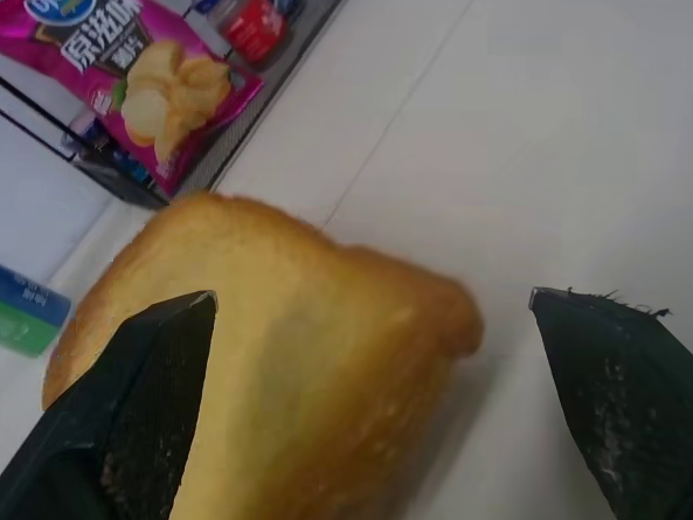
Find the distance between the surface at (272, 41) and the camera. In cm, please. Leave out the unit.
42.7
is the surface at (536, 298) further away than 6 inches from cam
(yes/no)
no
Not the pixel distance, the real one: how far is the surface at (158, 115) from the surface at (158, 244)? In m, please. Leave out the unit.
0.238
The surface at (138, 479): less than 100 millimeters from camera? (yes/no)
yes
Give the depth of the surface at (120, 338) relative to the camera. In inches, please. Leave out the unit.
2.8
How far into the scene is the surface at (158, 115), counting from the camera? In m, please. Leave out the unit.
0.372
